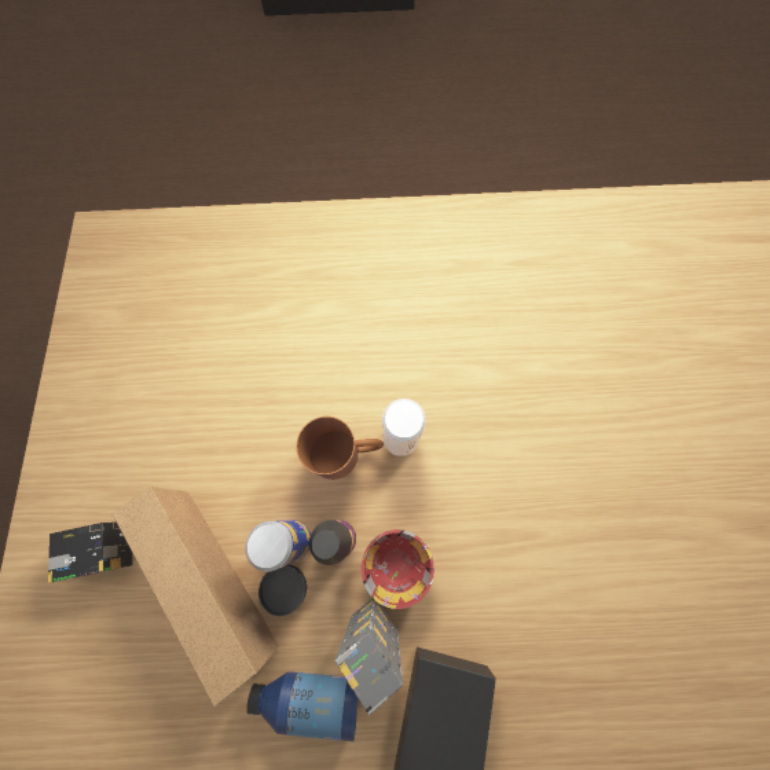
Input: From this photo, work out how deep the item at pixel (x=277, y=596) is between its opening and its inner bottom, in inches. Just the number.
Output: 0.5
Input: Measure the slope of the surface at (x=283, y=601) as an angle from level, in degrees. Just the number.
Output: 0
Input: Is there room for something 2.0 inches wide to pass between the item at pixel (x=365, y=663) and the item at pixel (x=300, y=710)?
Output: No
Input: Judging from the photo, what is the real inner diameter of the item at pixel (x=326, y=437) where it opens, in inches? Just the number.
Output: 2.9
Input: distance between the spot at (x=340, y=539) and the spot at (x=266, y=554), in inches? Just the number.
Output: 3.3
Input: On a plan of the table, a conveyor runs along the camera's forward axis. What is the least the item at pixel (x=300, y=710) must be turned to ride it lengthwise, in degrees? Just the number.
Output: 84
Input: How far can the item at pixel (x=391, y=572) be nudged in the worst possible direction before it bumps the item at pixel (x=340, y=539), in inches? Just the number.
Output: 0.6
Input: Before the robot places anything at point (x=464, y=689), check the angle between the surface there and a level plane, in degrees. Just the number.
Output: 0
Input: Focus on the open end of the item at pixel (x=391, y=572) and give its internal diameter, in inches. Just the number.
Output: 3.4
